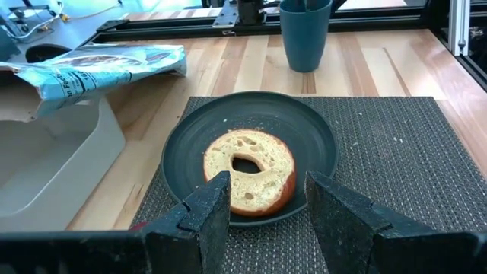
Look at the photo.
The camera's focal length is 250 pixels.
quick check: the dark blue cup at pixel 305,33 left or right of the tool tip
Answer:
right
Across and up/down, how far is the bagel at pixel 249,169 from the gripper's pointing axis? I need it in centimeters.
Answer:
left: 0.6 and down: 7.2
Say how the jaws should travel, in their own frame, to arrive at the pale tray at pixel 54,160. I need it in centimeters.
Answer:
left: 27.3, down: 8.5 and forward: 20.6
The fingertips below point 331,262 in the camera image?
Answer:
no
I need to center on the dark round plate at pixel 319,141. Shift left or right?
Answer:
right
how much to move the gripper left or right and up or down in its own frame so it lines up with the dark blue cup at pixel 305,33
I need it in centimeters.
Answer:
right: 7.8 and up: 7.9
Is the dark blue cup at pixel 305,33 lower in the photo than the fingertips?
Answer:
no
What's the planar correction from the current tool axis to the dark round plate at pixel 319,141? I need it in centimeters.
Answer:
right: 7.7 and down: 4.6
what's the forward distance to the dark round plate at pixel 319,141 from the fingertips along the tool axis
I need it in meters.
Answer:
0.178
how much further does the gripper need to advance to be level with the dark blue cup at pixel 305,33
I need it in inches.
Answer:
12.0
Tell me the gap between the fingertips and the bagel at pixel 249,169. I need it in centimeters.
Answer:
17.0
